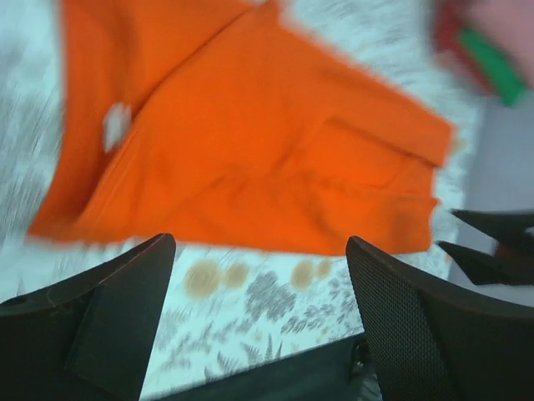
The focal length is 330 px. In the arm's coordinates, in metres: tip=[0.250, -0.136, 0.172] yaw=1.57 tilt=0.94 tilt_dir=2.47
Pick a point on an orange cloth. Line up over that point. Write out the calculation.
Orange cloth: at (264, 144)
Going straight down, the gripper lands at: (144, 200)
Gap right in the picture ≈ 0.128 m
Gap up in the picture ≈ 0.042 m
Picture right, in the arm's axes = (cos(yaw), sin(yaw)) = (cos(1.57), sin(1.57)) = (0.001, 1.000)
Picture up, in the arm's axes = (-sin(yaw), cos(yaw)) = (-1.000, 0.001)
Move = gap right × picture right + gap up × picture up = 0.128 × (0.001, 1.000) + 0.042 × (-1.000, 0.001) = (-0.042, 0.128) m
Target = tip + move = (0.250, -0.136) + (-0.042, 0.128) = (0.208, -0.008) m
Length of the move = √((-0.042)² + 0.128²) = 0.135 m
Lined up before moving (within 0.02 m)? 0.135 ≥ 0.02, so no
